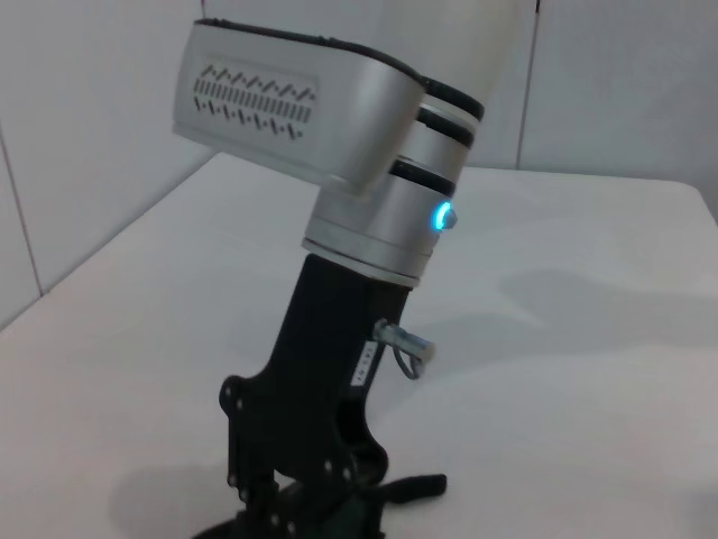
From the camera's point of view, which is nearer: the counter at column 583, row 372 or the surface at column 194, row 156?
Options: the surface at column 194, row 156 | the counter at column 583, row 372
the counter at column 583, row 372
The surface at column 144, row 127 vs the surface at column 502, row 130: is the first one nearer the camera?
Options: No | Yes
Yes
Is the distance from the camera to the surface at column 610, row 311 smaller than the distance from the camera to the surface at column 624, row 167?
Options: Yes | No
Yes
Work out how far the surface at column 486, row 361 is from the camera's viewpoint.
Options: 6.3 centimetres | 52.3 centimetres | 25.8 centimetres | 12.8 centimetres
52.3 centimetres
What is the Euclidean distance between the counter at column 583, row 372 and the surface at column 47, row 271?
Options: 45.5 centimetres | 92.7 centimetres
45.5 centimetres
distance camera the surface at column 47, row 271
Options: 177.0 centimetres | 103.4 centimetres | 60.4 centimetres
60.4 centimetres
